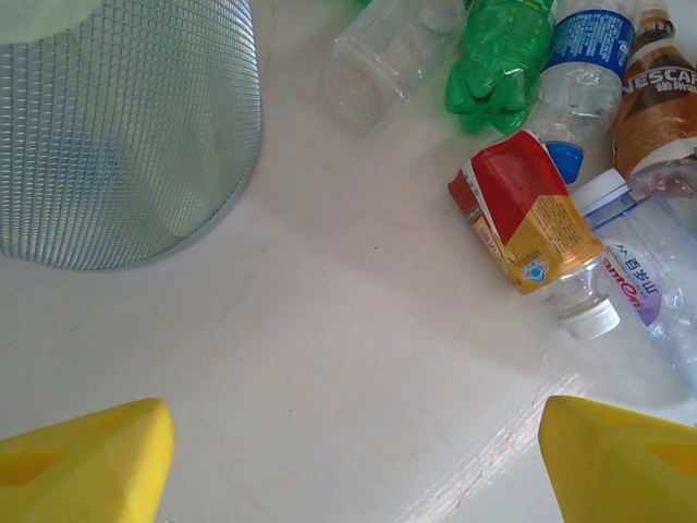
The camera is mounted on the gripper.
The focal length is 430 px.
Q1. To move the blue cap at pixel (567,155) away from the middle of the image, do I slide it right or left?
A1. right

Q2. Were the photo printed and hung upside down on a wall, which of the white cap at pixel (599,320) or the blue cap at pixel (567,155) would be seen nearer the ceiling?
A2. the white cap

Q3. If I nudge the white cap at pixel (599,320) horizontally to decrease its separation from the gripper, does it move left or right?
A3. left

